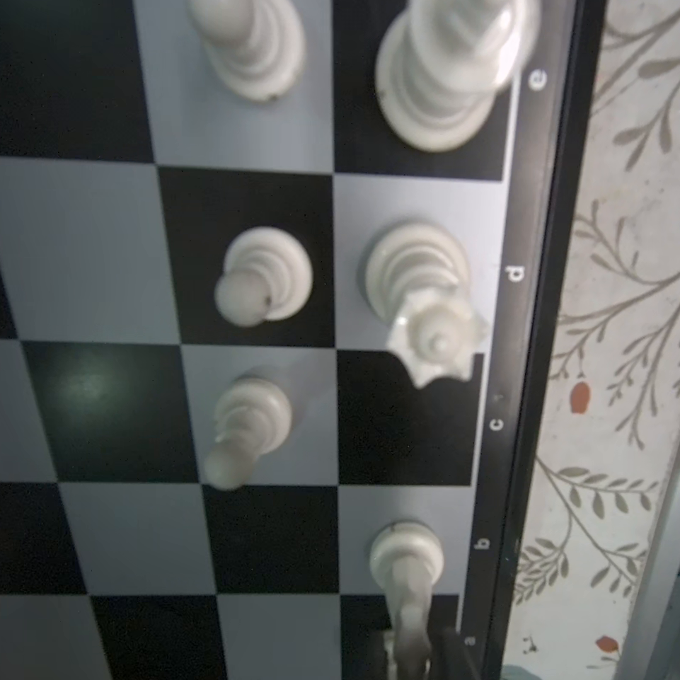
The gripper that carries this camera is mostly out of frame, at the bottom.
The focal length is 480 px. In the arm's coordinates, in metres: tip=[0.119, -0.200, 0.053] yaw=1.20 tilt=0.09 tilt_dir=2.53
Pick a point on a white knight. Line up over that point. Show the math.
White knight: pixel (406, 561)
Where the gripper would land: (405, 663)
Gap right in the picture ~ 0.001 m
Gap up in the picture ~ 0.009 m
Picture right, in the arm's axes = (cos(yaw), sin(yaw)) = (cos(1.20), sin(1.20)) = (0.362, 0.932)
Picture up, in the arm's axes = (-sin(yaw), cos(yaw)) = (-0.932, 0.362)
Move = gap right * picture right + gap up * picture up = 0.001 * (0.362, 0.932) + 0.009 * (-0.932, 0.362) = (-0.008, 0.004) m
Goal = tip + move = (0.119, -0.200) + (-0.008, 0.004) = (0.111, -0.196) m
Distance to move = sqrt((-0.008)**2 + 0.004**2) = 0.009 m
Already lined up (within 0.02 m)? 0.009 < 0.02, so yes
